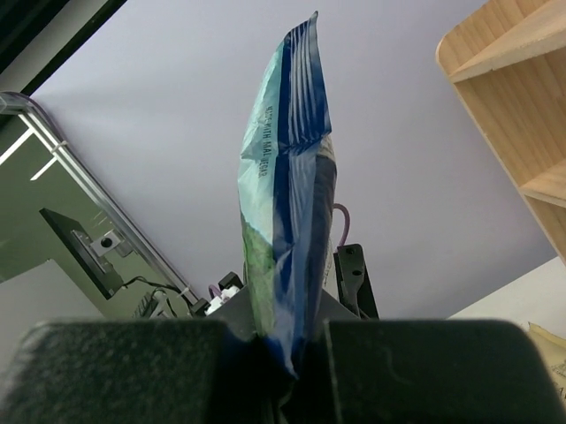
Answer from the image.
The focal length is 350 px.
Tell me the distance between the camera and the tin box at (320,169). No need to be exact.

I don't see a tin box.

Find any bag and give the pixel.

(287,194)

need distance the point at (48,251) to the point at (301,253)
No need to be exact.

302 cm

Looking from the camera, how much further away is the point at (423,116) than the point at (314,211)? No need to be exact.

60 cm

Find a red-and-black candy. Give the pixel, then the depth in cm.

I don't see the red-and-black candy anywhere in the frame.

